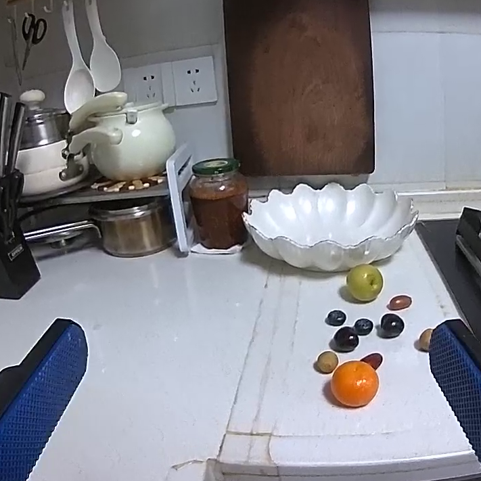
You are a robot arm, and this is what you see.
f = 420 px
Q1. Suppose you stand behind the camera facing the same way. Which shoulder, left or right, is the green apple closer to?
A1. right

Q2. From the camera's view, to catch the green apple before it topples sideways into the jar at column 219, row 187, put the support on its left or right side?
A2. left

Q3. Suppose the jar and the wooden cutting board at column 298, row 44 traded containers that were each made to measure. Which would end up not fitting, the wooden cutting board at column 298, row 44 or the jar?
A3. the wooden cutting board

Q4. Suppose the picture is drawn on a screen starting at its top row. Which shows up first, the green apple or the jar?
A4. the jar

